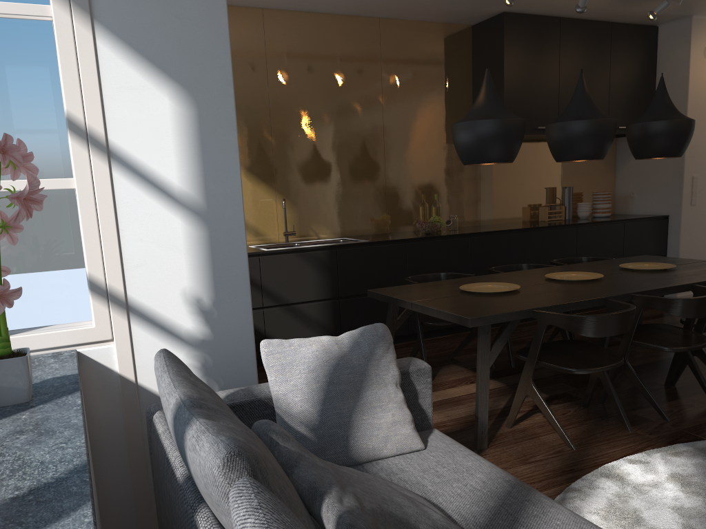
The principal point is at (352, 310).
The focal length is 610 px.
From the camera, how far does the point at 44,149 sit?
18.8 metres

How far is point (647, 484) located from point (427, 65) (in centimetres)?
434

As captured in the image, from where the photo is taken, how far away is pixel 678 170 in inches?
244

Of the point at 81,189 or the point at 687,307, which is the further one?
the point at 687,307

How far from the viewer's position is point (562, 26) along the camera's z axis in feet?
18.6

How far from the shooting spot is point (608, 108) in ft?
19.9

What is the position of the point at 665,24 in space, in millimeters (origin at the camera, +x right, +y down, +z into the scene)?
(3129, -2863, 6101)

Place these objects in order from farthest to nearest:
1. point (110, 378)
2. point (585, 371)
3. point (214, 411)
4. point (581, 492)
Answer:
1. point (585, 371)
2. point (581, 492)
3. point (110, 378)
4. point (214, 411)

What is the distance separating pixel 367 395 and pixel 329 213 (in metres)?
3.69

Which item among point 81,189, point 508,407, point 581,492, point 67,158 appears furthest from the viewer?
point 67,158

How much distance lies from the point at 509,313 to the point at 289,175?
113 inches

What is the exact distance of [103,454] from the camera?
2.20 m

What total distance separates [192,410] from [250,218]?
4.01 m

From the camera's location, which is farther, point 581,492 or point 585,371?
point 585,371

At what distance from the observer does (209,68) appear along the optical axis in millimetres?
2146

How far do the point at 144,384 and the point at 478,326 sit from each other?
162cm

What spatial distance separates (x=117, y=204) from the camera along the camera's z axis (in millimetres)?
2087

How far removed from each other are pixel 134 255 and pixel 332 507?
51.0 inches

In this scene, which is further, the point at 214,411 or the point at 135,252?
the point at 135,252

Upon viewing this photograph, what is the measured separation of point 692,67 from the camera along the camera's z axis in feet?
19.5

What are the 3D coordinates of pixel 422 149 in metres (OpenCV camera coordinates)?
(0.66, -1.52, 5.78)

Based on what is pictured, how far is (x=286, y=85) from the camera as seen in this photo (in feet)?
16.8

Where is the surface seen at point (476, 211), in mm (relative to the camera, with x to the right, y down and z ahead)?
(1241, -1001, 6149)
